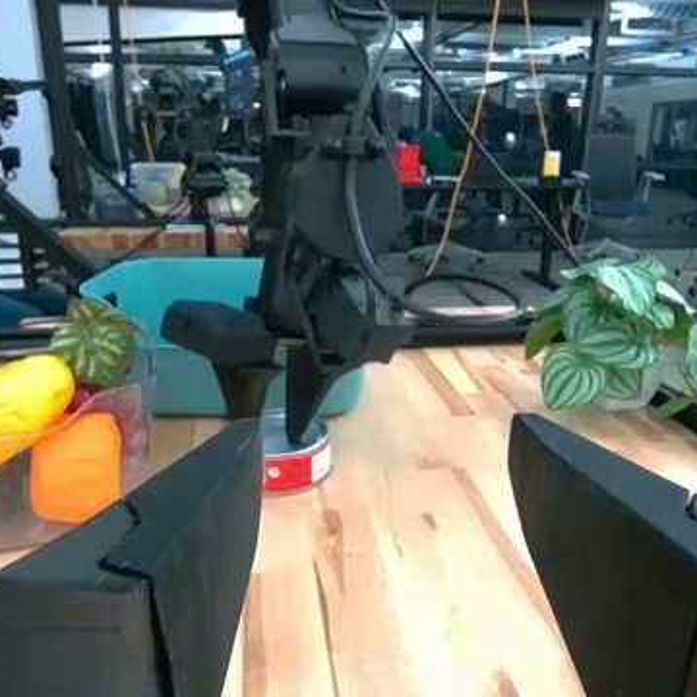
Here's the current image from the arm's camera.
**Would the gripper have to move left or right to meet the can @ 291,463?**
Left.

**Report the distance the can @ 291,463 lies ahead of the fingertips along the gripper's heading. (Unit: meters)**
0.308 m.

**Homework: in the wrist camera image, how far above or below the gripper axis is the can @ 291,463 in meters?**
Down: 0.189 m.

